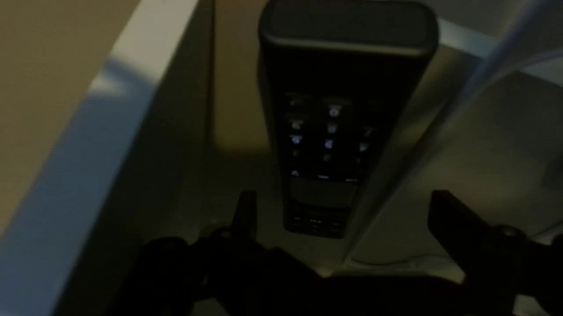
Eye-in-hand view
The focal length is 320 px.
Q1. From the camera, how far is the spot at pixel column 418, row 121?
A1. around 140 mm

Q2. Let me know the depth of the black handset at pixel column 338, row 118.
A2. around 109 mm

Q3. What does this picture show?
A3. A dim close view shows a black handset with rows of buttons, in a pale box-like space, with dark gripper fingers at the bottom of the frame.

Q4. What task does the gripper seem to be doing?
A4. Probably reaching for or placing a handset

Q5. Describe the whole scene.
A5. The scene is dimly lit and slightly blurry, with a black, button-covered handset in the middle against pale surfaces. A light-coloured edge runs diagonally along the left, and a pale curved strip is on the right. Dark gripper parts reach in from the bottom.

Q6. Tell me the distance from the viewpoint to the spot at pixel column 392, row 184.
A6. around 190 mm

Q7. Distance of the black handset at pixel column 338, row 118 relative to the spot at pixel column 542, row 149?
A7. around 103 mm

